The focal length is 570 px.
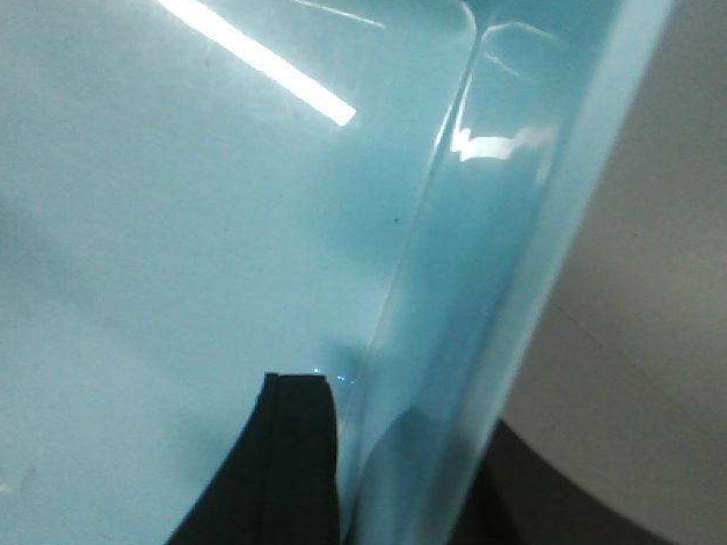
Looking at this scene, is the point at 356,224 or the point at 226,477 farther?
the point at 356,224

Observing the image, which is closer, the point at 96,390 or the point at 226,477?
the point at 226,477

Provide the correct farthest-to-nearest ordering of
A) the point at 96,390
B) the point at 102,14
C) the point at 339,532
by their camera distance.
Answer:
the point at 96,390, the point at 102,14, the point at 339,532

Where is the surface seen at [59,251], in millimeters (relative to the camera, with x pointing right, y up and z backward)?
(-86, 6, -163)

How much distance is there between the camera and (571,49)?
8.7 centimetres

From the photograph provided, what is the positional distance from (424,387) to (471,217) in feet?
0.132

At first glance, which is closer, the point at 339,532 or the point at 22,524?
the point at 339,532

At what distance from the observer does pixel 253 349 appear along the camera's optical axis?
17.3cm

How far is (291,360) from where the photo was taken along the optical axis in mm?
174

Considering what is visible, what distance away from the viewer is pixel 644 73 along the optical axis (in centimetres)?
17.8

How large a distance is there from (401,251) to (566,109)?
8.4 cm

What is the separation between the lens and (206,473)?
17.9cm

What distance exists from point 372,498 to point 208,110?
0.344ft

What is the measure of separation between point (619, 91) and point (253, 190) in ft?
0.311

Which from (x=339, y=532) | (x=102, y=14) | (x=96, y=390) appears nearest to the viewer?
(x=339, y=532)

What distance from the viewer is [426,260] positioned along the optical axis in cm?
15.0

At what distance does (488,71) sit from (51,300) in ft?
0.446

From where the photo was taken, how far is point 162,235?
165 mm

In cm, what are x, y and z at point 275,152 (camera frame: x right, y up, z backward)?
(-2.4, 3.3, -15.7)

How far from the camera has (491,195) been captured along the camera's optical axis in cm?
11.4

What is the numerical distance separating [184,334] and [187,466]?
43mm

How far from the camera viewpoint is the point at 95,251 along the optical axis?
163 millimetres

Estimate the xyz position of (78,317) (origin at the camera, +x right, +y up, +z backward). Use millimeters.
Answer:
(-83, -13, -169)
